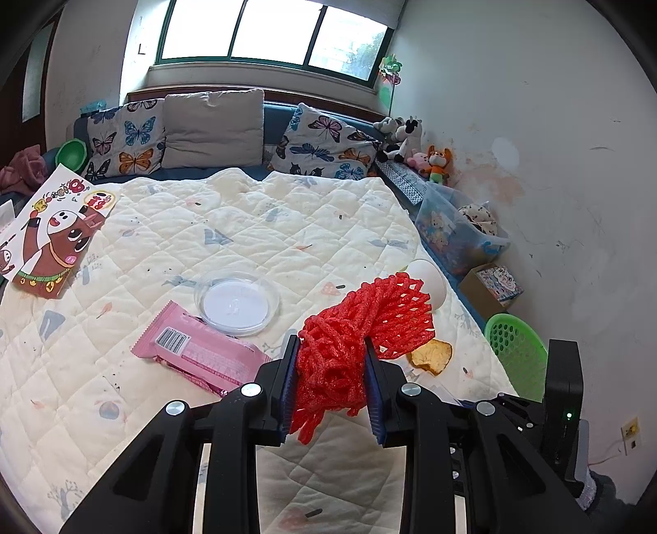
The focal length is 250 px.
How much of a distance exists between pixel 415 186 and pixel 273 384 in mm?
1418

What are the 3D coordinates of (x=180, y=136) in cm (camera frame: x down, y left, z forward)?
(-80.6, 82.5, 108.1)

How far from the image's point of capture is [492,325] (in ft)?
1.423

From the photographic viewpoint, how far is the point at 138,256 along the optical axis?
278 mm

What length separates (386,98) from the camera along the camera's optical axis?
1.591m

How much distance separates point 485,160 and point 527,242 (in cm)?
49.5

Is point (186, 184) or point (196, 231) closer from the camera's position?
point (196, 231)

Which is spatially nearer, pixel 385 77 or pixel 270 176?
pixel 270 176

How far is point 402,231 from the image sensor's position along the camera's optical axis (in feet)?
1.627

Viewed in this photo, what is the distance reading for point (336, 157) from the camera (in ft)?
4.564

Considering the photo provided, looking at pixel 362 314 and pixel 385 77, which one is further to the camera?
pixel 385 77

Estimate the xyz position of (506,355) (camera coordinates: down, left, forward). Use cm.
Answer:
(19.6, -45.9, 50.9)

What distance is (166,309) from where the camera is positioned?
8.90 inches

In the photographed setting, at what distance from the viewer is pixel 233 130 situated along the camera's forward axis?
1161 millimetres

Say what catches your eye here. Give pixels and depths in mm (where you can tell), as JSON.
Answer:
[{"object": "clear round dish", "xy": [236, 304]}, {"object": "picture sheet", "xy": [53, 234]}, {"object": "pink wrapper", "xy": [201, 353], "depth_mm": 192}, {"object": "red foam fruit net", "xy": [361, 337]}]

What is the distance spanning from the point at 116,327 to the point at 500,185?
1446 millimetres

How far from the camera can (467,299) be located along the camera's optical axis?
3.031ft

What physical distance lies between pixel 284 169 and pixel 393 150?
2.405 feet
